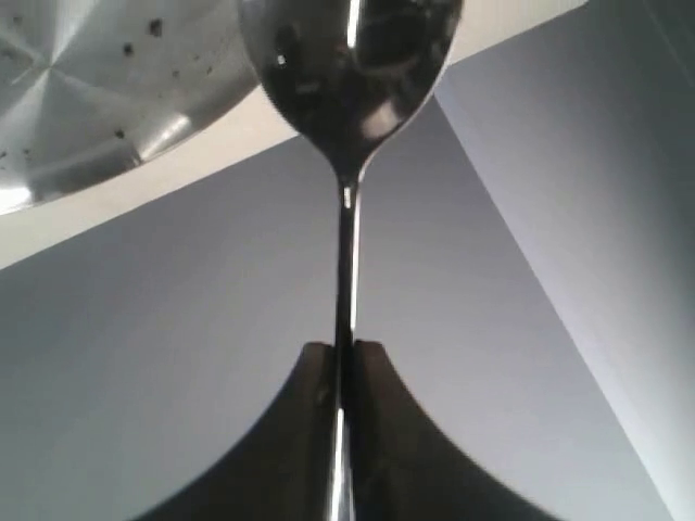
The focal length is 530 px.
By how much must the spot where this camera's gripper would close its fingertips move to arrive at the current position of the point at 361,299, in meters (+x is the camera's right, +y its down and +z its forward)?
(0.025, 0.067, 0.766)

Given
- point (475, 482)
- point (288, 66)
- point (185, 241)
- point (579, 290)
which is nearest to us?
point (475, 482)

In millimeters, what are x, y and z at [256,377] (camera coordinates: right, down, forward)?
(-134, 206, 802)

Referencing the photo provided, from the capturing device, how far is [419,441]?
0.255ft

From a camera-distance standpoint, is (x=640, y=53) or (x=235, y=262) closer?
(x=235, y=262)

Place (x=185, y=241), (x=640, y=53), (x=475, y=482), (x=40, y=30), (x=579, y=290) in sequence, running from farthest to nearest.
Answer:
1. (x=640, y=53)
2. (x=579, y=290)
3. (x=185, y=241)
4. (x=40, y=30)
5. (x=475, y=482)

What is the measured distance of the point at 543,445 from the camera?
3.054 feet

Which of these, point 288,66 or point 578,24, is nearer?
point 288,66

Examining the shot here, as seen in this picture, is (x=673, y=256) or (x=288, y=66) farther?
(x=673, y=256)

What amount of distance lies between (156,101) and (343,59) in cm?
25.0

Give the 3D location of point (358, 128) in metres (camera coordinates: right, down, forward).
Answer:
(0.003, -0.022, 0.108)

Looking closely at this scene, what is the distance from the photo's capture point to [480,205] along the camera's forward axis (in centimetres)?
101.1

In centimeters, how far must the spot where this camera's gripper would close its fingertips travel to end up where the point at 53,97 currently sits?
23.4

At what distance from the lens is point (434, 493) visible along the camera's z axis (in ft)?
0.211

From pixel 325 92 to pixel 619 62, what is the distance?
1365 mm

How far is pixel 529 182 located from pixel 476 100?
198 mm

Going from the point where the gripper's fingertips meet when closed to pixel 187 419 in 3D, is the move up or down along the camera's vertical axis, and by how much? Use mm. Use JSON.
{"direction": "down", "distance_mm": 222}

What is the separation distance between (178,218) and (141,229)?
0.178 feet

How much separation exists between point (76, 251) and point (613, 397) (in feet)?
3.173

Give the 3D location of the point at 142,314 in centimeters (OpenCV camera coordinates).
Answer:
(-29.1, 10.7, 77.1)

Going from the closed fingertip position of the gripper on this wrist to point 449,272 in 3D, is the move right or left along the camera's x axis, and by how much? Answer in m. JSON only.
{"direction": "right", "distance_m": 0.184}

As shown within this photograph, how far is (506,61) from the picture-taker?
3.727 ft

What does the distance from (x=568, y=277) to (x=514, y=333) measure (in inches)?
7.34

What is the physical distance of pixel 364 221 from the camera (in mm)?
920

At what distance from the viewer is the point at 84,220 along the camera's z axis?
0.473 metres

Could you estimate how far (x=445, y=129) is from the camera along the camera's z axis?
1.022 metres

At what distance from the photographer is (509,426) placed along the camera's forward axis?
919 millimetres
